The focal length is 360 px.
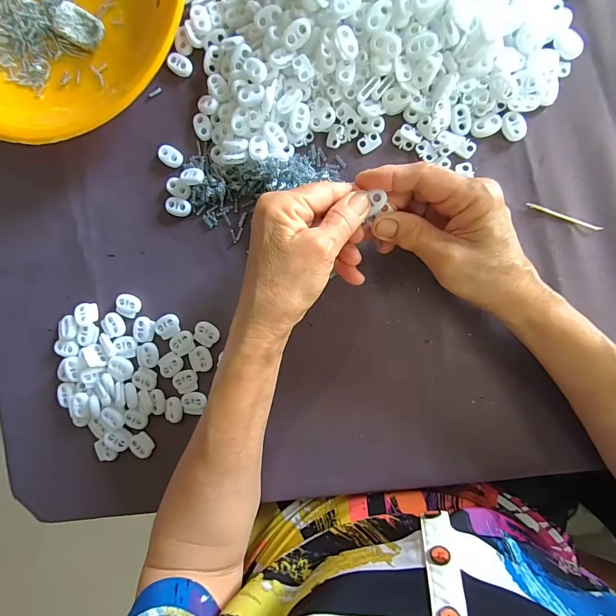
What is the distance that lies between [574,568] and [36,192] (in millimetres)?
518

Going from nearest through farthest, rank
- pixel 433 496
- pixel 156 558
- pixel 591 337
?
pixel 591 337 < pixel 156 558 < pixel 433 496

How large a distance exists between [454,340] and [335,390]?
10.4 cm

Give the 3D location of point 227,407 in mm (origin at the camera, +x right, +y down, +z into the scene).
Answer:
(-51, 63, 227)

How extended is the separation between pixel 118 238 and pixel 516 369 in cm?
35.7

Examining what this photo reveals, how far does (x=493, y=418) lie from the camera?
0.282 metres

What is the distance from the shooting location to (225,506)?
0.250 m

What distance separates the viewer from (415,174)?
21.7cm

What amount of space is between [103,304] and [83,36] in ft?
0.756

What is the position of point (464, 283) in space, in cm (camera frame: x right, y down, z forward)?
(9.8, -1.5, 22.2)

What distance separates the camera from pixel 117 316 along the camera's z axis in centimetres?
31.6

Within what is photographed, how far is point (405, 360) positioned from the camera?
0.290 m

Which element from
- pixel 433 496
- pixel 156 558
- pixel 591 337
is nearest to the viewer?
pixel 591 337

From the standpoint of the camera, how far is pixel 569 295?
0.902 feet

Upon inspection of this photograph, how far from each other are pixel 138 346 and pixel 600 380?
0.347 m

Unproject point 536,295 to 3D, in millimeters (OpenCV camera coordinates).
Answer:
(142, -8, 222)

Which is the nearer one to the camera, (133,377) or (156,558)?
(156,558)

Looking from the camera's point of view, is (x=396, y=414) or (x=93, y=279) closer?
(x=396, y=414)

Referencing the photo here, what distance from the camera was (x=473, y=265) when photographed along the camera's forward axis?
0.707 feet

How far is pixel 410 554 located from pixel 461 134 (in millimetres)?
294

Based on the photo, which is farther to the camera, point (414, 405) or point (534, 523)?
point (534, 523)

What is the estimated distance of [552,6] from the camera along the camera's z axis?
0.877 ft

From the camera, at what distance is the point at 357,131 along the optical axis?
0.288m
